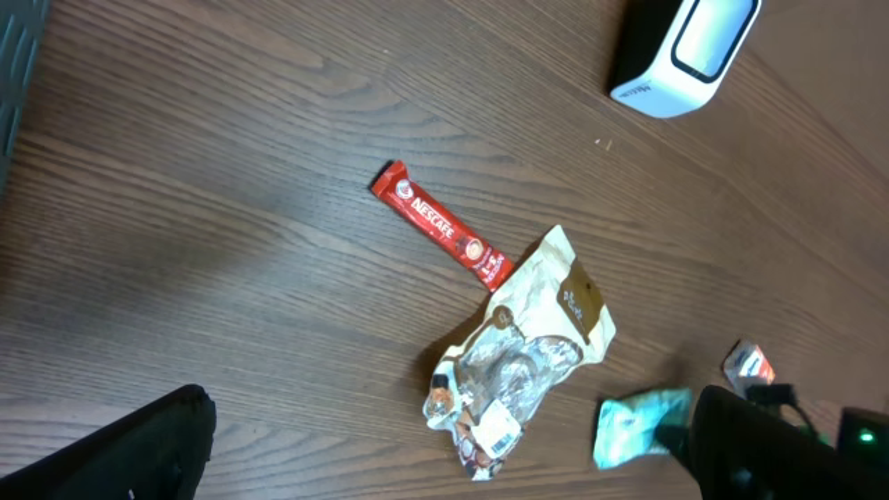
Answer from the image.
<question>If air were blown at the white box scanner from the outside inward toward the photo's middle, which way would the white box scanner be pushed, left or right?</question>
<answer>Left</answer>
<question>Which direction, right or left, would you tug the white box scanner to get it nearer the middle of the image?</question>
<answer>Left</answer>
